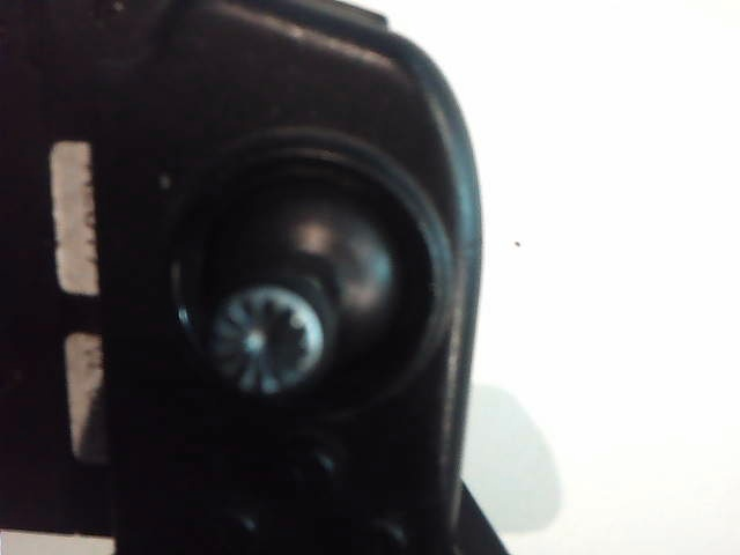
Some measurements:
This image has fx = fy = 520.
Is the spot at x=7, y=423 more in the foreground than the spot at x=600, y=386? Yes
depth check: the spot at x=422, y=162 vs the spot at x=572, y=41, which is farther The spot at x=572, y=41
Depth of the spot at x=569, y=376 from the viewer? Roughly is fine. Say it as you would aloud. Four inches
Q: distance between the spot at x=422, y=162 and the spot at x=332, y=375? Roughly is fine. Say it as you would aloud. One inch
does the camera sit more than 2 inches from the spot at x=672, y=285 Yes
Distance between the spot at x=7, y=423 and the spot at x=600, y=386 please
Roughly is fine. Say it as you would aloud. Four inches
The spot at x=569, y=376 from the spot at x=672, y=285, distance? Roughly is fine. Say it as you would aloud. One inch
